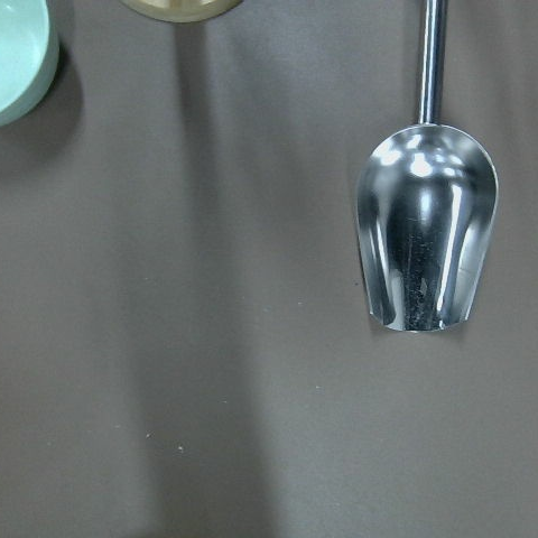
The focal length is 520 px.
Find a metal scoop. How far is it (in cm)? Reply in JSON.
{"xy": [427, 189], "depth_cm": 35.8}
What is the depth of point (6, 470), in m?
0.394
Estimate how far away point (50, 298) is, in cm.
40.1
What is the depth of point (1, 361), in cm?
39.9
